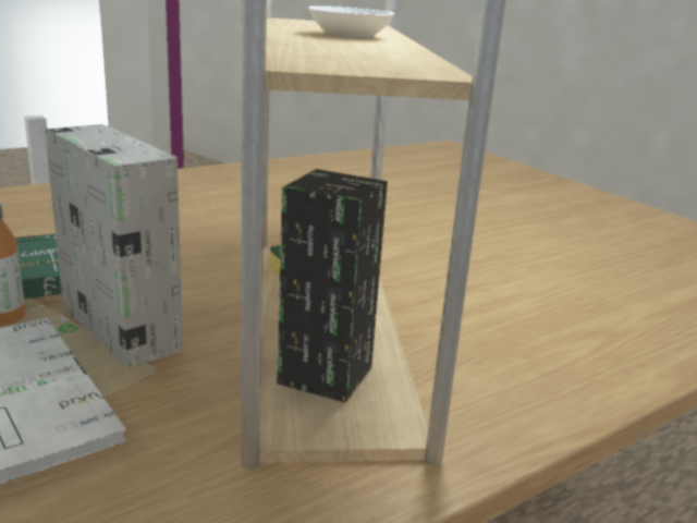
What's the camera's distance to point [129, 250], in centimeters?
66.2 cm.
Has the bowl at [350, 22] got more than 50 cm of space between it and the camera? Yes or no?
Yes.
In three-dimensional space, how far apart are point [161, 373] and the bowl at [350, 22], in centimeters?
38.9 cm.
